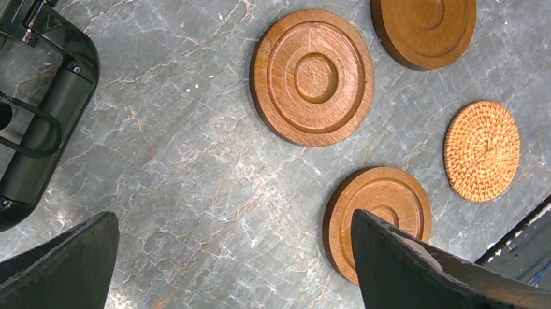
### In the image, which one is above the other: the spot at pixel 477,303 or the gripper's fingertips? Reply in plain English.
In the image, the gripper's fingertips are above the spot at pixel 477,303.

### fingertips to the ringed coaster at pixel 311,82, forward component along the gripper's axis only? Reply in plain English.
Still 18.2 cm.

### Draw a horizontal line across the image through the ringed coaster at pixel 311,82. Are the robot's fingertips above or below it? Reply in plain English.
The robot's fingertips appear below the ringed coaster at pixel 311,82 in the image.

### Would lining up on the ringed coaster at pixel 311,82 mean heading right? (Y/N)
Y

